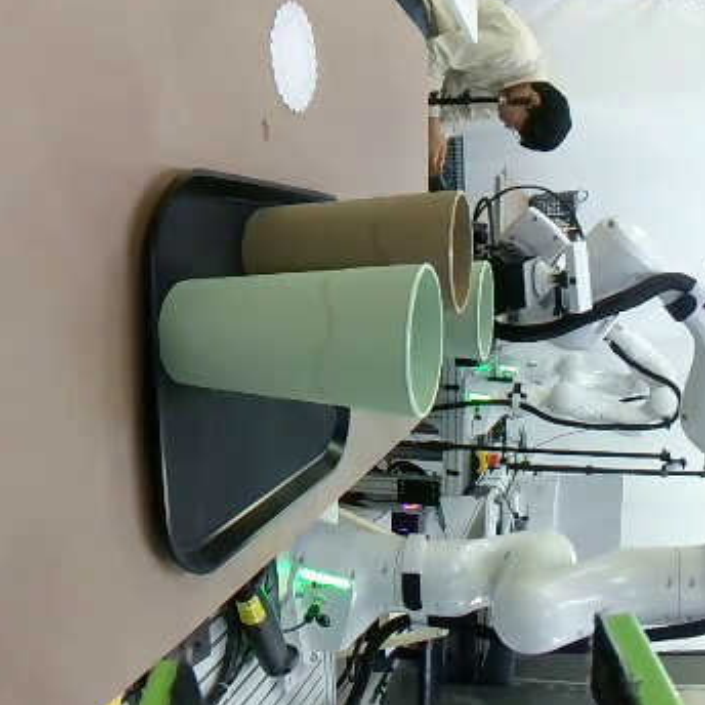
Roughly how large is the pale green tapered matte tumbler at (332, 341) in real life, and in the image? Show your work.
True size ≈ 16.2 cm
Endpoints: (160, 341), (441, 341)
Size in the image = 441 − 160 = 281 px
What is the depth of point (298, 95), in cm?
60.8
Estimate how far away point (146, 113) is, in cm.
39.0
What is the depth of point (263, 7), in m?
0.524
